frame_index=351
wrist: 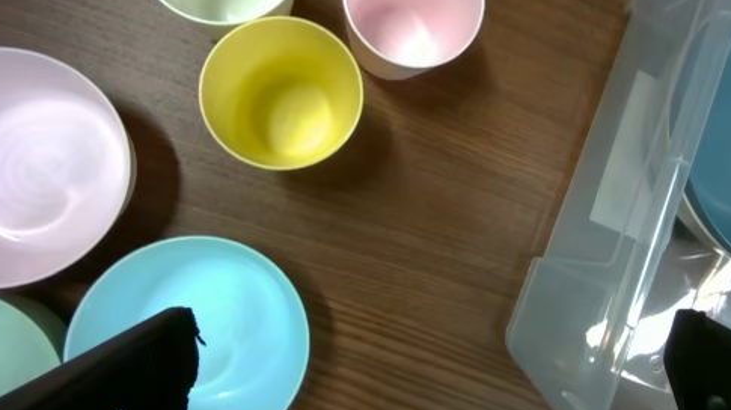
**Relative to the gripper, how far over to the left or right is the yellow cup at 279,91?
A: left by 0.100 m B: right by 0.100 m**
A: left by 0.100 m

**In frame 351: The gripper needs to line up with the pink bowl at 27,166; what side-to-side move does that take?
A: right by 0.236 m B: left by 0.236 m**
B: left by 0.236 m

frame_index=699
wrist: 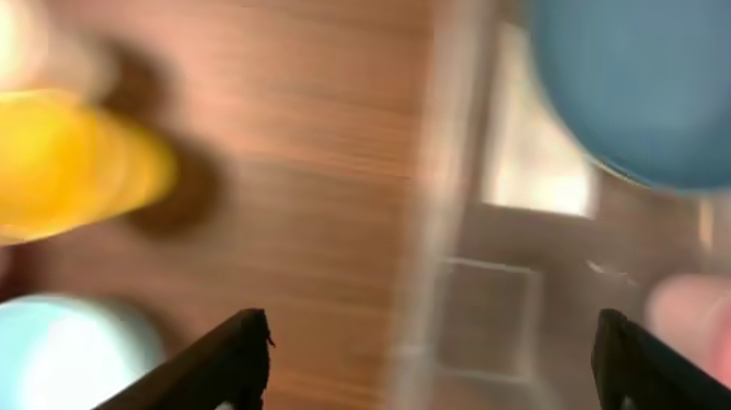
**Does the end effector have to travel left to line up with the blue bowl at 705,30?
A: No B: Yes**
A: No

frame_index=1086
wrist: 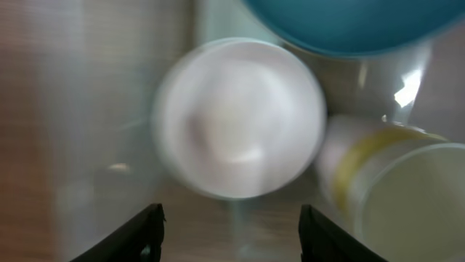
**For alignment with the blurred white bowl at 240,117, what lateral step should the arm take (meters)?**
Right by 0.006 m

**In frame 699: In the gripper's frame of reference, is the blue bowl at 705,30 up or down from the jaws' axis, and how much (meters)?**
Up by 0.004 m

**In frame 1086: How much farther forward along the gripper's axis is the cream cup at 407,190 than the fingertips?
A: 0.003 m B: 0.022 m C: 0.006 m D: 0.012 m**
B: 0.022 m

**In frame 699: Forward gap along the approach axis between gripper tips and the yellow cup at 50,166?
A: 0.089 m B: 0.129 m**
B: 0.129 m

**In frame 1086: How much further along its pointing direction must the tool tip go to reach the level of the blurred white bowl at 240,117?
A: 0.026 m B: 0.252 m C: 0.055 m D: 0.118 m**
D: 0.118 m

